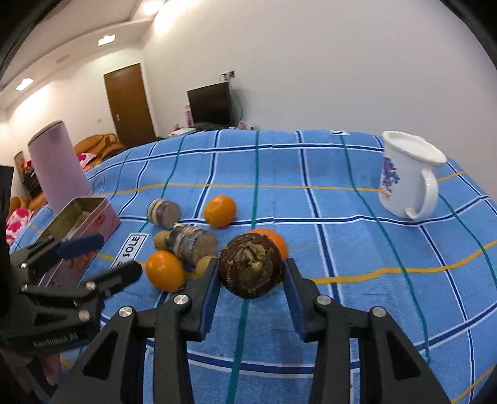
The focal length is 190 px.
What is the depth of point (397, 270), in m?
0.134
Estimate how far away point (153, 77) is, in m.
2.598
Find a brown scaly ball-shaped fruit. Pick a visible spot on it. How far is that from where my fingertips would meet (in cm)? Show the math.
Where the fingertips would meet: pixel (252, 266), depth ≈ 12.9 cm
Brown scaly ball-shaped fruit: pixel (251, 266), depth ≈ 9.8 cm
Ahead = object depth − fingertip depth = 9.8 − 12.9 = -3.1 cm
Right of the fingertips ≈ -0.1 cm
Down from the fingertips ≈ -0.9 cm
Straight-line distance = √(ahead² + right² + down²) = √((-3.1)² + (-0.1)² + (-0.9)²) = 3.2 cm
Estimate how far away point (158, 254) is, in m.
0.157
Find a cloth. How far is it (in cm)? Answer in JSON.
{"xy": [342, 218], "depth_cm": 20.9}
